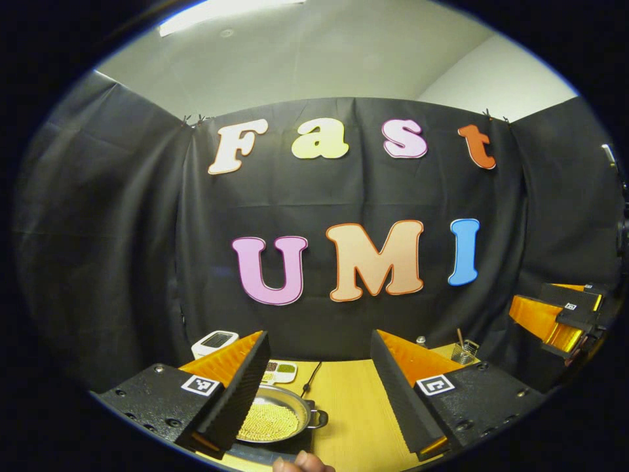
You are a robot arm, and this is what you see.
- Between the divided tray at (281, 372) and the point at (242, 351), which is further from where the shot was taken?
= divided tray at (281, 372)
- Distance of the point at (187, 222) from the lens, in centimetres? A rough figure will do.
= 83
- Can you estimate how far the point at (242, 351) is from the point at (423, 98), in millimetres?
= 2260
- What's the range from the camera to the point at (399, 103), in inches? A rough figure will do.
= 29
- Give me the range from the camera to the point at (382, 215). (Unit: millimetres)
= 729
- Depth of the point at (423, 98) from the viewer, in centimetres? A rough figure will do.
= 135
